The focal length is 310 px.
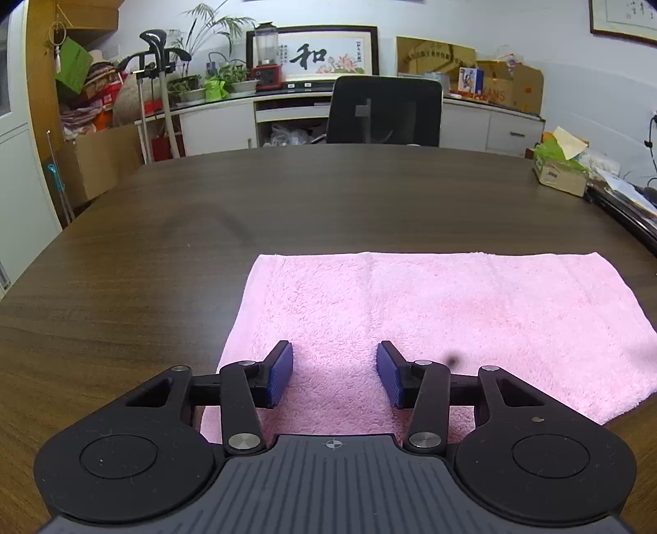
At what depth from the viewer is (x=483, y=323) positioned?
184mm

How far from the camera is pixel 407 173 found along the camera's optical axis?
428 mm

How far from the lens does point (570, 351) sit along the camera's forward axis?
6.22 inches

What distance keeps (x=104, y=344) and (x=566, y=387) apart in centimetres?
30.9

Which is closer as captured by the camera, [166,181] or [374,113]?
[166,181]

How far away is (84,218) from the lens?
357 millimetres

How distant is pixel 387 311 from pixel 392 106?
107.3 cm

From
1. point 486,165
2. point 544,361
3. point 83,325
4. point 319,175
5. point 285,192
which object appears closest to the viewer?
point 544,361

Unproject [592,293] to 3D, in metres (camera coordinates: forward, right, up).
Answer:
(0.203, 0.228, -0.015)

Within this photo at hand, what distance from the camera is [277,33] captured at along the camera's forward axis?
134.7cm

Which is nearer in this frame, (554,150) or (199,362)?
(199,362)

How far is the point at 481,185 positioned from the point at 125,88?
1974 millimetres

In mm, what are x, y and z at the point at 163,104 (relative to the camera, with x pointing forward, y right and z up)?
(1061, -785, 778)

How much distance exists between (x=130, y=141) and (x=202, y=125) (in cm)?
45.8

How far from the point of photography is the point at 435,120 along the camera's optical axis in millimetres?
972

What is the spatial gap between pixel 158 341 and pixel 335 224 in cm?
19.5

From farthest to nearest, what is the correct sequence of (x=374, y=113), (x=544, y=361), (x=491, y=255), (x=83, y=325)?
(x=374, y=113) → (x=491, y=255) → (x=83, y=325) → (x=544, y=361)

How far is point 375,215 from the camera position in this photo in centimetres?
31.4

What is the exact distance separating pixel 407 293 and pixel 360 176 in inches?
10.21

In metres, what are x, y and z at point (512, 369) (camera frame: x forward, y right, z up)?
(0.153, 0.103, -0.055)

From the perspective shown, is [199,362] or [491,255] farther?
[491,255]

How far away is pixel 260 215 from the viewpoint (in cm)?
31.8

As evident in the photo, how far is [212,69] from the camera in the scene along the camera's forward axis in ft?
4.78
